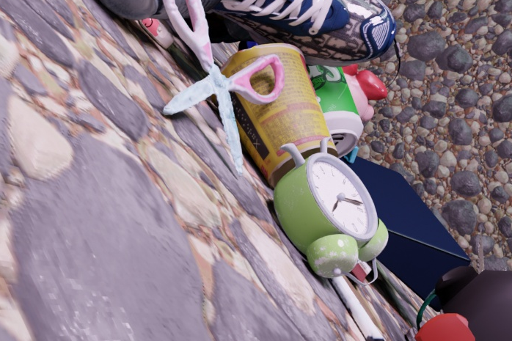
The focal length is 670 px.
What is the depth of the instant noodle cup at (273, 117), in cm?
62.6
